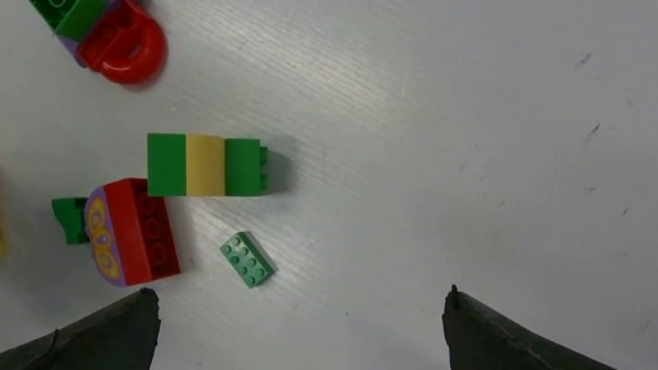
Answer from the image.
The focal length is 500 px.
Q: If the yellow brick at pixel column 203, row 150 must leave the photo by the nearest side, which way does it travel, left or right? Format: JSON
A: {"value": "left"}
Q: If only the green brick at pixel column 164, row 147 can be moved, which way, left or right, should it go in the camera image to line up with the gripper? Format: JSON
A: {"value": "right"}
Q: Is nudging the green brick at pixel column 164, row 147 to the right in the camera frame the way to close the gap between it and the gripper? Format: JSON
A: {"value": "yes"}
